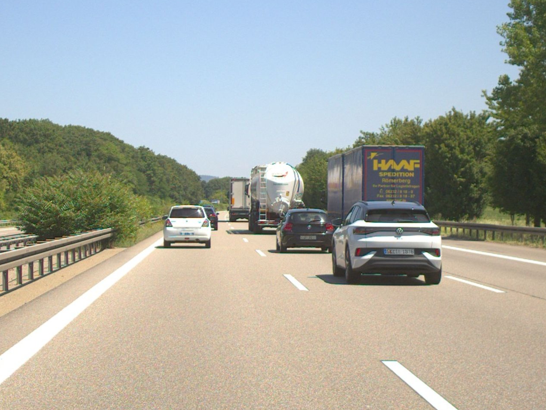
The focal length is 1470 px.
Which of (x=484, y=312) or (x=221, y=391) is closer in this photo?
(x=221, y=391)

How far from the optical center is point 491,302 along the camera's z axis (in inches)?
924

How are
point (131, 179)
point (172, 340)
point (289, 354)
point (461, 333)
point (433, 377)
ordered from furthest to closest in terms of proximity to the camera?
point (131, 179)
point (461, 333)
point (172, 340)
point (289, 354)
point (433, 377)

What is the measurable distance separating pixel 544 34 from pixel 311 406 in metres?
60.7

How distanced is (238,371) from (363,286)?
1404cm

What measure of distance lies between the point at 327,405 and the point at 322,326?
287 inches

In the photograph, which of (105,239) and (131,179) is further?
(131,179)

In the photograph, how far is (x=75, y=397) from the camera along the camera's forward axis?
1154 cm

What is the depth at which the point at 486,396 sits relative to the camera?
11981 millimetres

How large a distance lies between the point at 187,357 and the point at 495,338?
4.12m

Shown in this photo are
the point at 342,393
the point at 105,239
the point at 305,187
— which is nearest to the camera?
the point at 342,393

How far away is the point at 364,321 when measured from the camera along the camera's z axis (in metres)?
19.2

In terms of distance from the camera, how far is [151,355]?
14.8 m

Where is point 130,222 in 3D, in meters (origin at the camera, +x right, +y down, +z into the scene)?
(-4.93, 0.59, 50.87)

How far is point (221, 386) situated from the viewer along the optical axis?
40.2ft

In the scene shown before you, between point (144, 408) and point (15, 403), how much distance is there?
1051mm

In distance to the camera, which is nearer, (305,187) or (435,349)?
(435,349)

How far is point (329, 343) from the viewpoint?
53.0ft

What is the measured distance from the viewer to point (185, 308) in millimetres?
21284

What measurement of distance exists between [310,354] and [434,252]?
12.2 metres

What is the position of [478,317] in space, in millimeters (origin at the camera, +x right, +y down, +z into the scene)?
(2801, 1523, 20185)

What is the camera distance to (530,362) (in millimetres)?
14537

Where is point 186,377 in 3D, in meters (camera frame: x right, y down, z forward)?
(-0.76, 1.50, 12.88)
